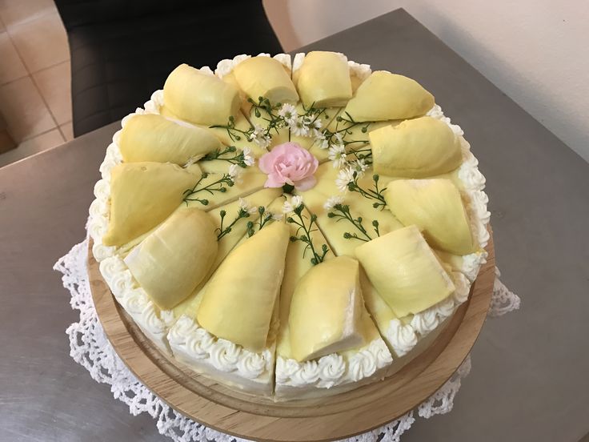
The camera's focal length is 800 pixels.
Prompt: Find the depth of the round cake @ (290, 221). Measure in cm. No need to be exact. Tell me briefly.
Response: In camera coordinates, the round cake @ (290, 221) has a depth of 55 centimetres.

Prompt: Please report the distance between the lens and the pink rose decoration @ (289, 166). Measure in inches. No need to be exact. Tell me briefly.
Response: The pink rose decoration @ (289, 166) is at a depth of 22 inches.

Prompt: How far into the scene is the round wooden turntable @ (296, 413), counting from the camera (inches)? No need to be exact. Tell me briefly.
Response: From the viewpoint of this photo, the round wooden turntable @ (296, 413) is 21 inches away.

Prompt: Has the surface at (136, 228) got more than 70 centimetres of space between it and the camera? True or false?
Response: false

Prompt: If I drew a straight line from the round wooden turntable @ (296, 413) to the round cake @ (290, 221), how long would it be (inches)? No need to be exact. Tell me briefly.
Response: Between the round wooden turntable @ (296, 413) and the round cake @ (290, 221), the distance is 5 inches.

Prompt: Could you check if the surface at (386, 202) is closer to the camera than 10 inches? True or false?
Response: false

